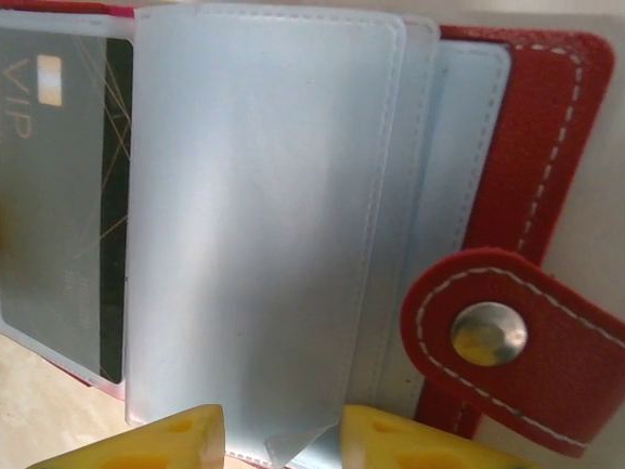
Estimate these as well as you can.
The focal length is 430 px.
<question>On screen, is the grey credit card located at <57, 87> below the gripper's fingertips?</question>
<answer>No.</answer>
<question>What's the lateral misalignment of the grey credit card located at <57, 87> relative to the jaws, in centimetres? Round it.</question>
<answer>Left: 5 cm.</answer>
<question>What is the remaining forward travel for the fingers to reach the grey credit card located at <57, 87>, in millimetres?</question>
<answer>42 mm.</answer>
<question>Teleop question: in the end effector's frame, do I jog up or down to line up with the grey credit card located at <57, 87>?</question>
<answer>Up.</answer>
